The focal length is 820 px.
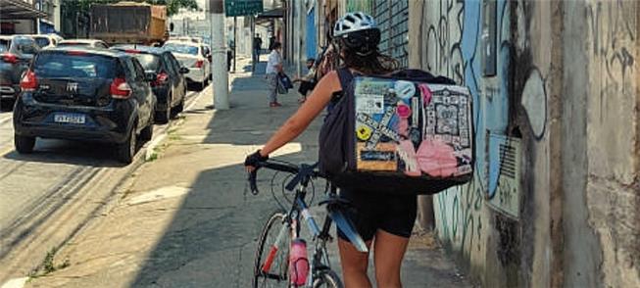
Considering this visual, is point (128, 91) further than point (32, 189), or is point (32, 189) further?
point (128, 91)

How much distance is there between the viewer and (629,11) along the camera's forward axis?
3.13 metres

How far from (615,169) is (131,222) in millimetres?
5892

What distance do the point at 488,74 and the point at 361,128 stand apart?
184 centimetres

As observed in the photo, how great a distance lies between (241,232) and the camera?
7.54m

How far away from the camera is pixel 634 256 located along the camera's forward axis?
313 centimetres

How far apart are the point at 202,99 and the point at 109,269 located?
17132mm

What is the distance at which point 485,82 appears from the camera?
17.1 ft

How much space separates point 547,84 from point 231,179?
258 inches

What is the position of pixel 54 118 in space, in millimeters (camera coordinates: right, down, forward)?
(-3698, -362, 11391)

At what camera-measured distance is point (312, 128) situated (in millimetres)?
15375

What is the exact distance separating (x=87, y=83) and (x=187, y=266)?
5732 mm

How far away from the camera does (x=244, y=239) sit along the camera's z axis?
23.9ft

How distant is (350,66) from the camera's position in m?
3.98

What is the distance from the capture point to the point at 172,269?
6398 millimetres

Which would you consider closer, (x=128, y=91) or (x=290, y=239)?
(x=290, y=239)

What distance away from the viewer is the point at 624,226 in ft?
10.5

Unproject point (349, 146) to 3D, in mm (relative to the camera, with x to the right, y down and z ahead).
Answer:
(127, 11, 3523)

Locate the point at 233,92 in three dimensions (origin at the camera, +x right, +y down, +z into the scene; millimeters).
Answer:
(-2634, -1572, 24984)

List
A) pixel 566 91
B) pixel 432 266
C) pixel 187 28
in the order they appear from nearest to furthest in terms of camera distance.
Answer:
pixel 566 91 < pixel 432 266 < pixel 187 28

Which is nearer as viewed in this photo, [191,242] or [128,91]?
[191,242]

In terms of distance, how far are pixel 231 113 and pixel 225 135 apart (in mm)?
3942

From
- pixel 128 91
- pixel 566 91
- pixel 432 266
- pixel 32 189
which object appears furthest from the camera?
pixel 128 91
